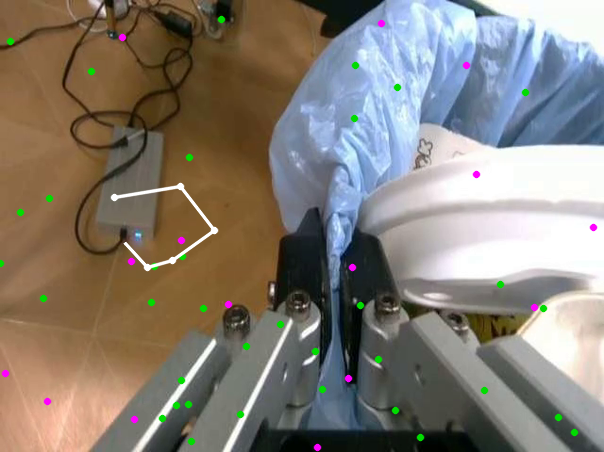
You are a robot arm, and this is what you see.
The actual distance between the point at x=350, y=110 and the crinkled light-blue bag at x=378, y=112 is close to 0.9 centimeters.
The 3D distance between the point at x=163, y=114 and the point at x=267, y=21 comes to 65.8 centimeters.
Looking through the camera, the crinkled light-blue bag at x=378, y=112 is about 9.8 centimeters away.
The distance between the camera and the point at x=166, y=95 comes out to 106.4 centimeters.
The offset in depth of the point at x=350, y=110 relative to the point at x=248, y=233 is -87.0 centimeters.
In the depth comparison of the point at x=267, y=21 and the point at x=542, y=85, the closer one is the point at x=542, y=85.
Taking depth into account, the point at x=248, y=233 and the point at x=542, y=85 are 87.0 centimeters apart.
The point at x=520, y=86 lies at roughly 14.2 centimeters from the camera.
